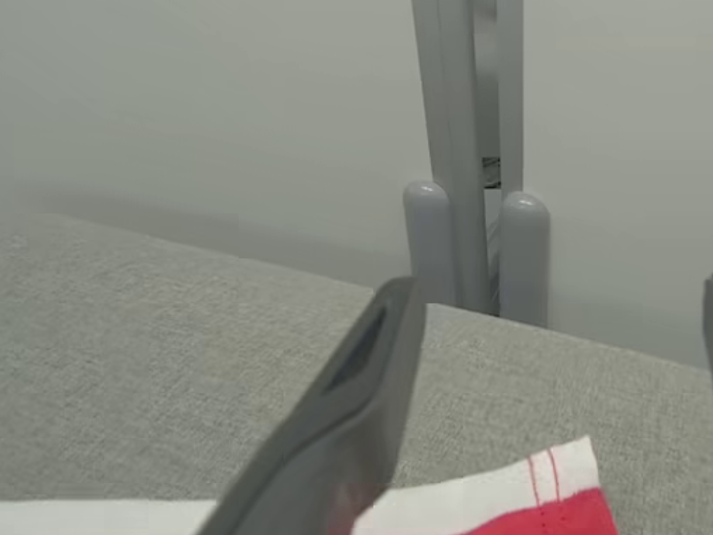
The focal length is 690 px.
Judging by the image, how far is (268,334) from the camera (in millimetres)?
254

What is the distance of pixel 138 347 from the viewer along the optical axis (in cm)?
25.7

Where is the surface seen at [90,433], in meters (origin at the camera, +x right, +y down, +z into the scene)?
(-0.074, 0.047, 0.228)

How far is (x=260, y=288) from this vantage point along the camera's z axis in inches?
11.00

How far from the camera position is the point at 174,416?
0.228 m

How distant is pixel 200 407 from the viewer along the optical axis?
229mm

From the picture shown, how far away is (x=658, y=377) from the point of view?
20.9 cm

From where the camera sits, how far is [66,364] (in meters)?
0.256

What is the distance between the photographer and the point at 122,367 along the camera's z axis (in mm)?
250

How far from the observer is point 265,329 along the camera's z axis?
10.12 inches

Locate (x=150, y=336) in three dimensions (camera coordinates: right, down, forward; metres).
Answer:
(-0.067, 0.023, 0.261)
